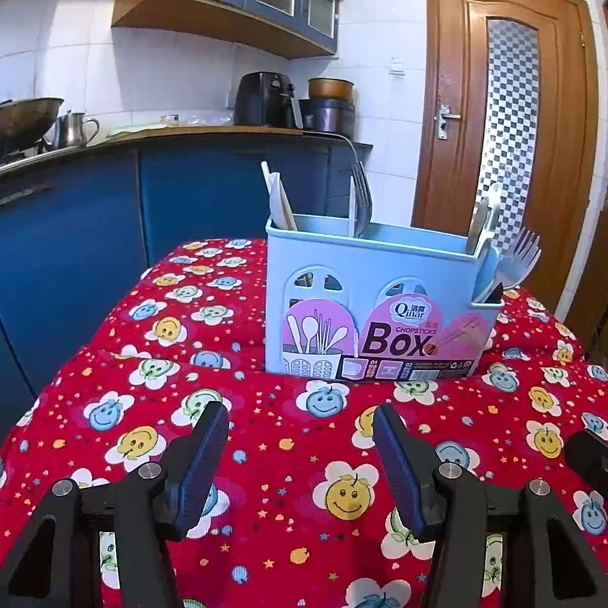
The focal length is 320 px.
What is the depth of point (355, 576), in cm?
11.6
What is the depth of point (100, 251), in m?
0.556
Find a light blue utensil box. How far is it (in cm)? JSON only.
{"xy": [383, 305], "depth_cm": 20.7}
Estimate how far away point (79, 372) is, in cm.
21.6
